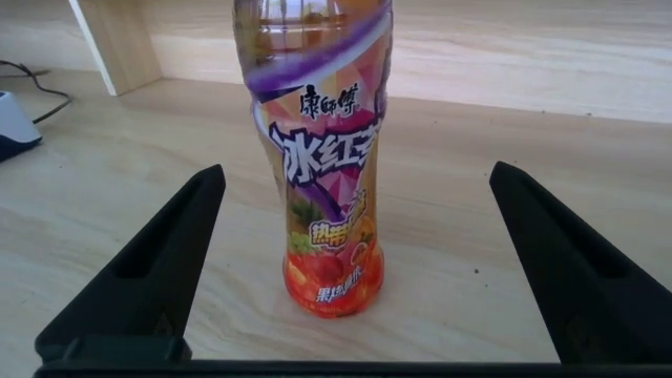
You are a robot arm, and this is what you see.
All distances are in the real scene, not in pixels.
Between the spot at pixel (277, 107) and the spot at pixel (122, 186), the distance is 12 in.
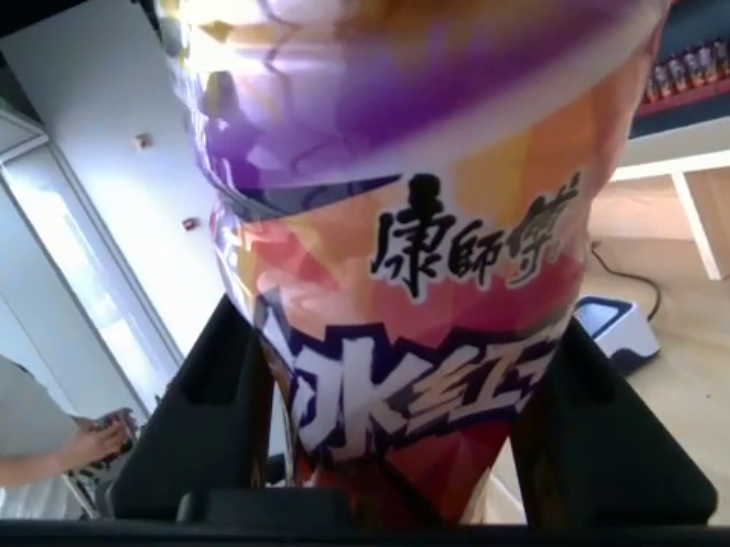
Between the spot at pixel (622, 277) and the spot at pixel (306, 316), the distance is 33 in.
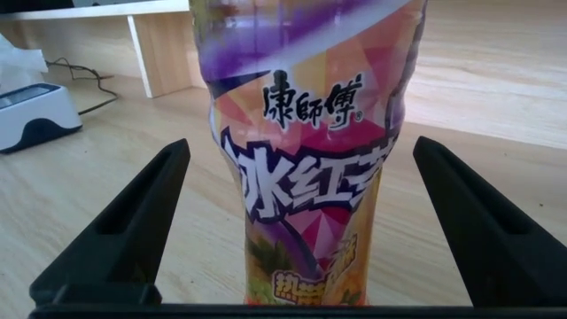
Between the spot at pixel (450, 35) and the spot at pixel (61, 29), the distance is 43 in.
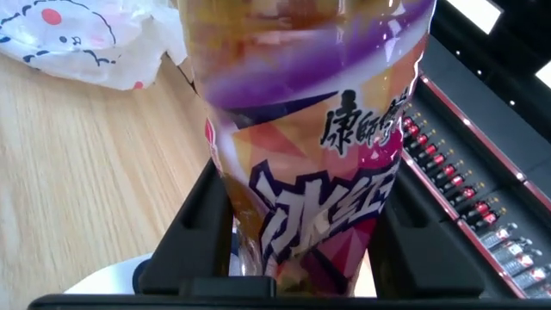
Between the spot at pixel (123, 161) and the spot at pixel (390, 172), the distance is 10 in.
